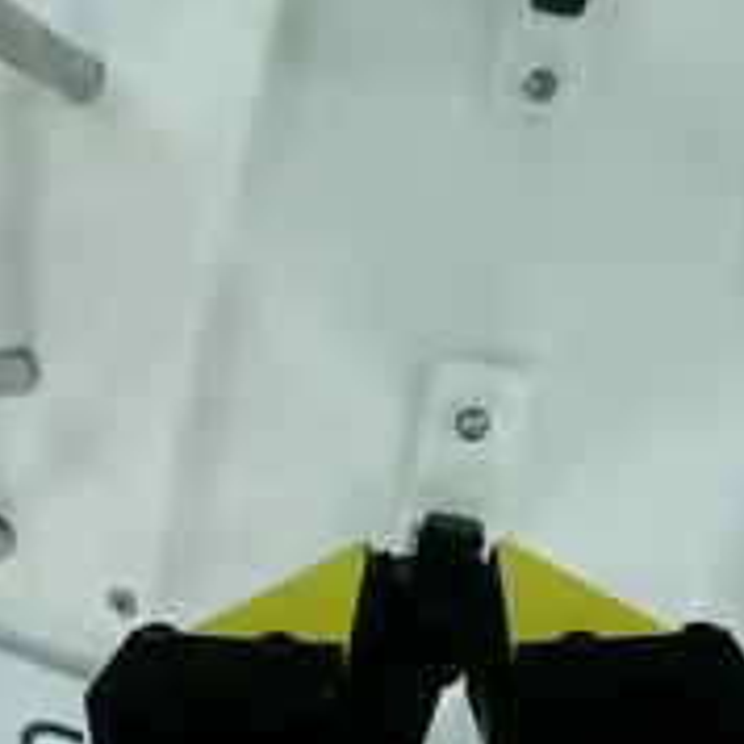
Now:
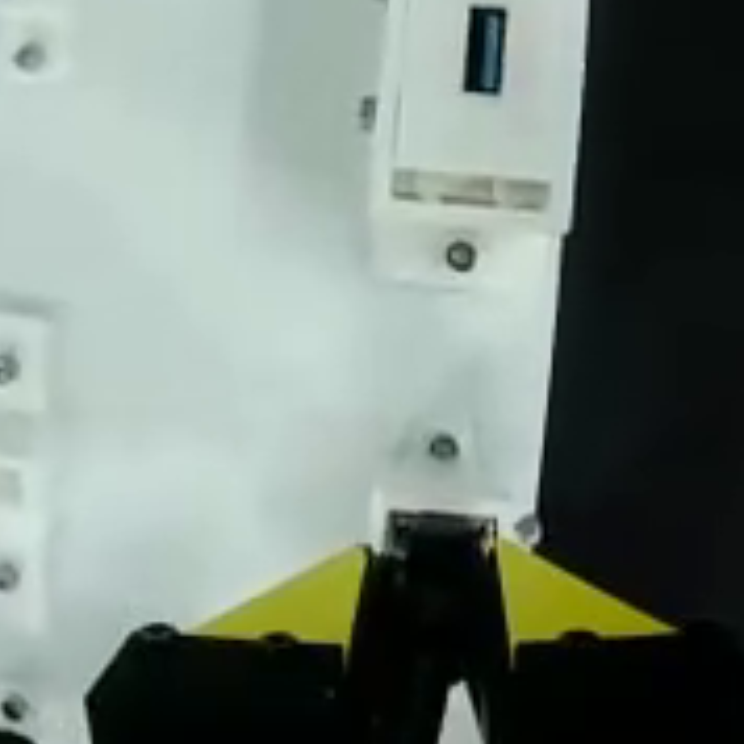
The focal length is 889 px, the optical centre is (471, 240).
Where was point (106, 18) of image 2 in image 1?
[621, 58]
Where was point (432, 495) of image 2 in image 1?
out of view
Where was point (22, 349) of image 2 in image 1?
[498, 403]
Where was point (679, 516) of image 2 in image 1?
out of view
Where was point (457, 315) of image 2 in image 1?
out of view
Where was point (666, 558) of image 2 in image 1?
out of view
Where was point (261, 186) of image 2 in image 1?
out of view
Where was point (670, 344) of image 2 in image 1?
out of view
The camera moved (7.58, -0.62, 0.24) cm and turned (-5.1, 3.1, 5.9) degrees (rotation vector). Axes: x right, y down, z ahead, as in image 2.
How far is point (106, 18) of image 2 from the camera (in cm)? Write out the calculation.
Same point in image 1: (621, 58)
Lens distortion: too large to triangulate
Depth by eye: about 14.1 cm
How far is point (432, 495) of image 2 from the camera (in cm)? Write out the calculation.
Same point in image 1: out of view, so can't triangulate
Depth by eye: about 13.4 cm
